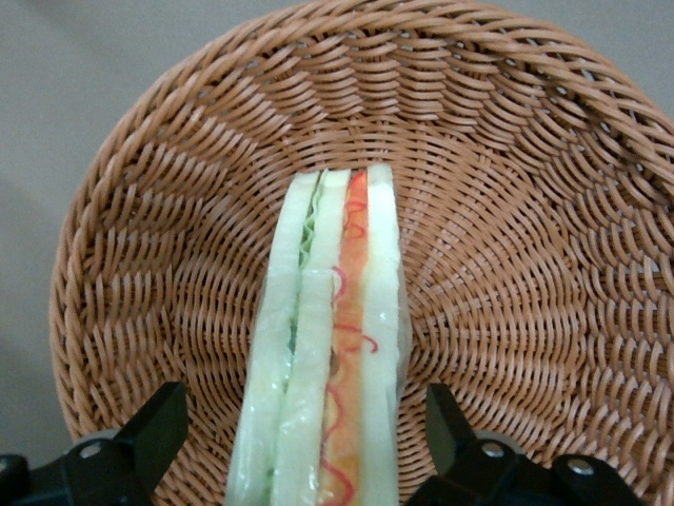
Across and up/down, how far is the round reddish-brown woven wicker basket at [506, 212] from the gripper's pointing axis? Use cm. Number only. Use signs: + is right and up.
9.4, 6.8

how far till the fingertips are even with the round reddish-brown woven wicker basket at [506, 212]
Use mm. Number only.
48

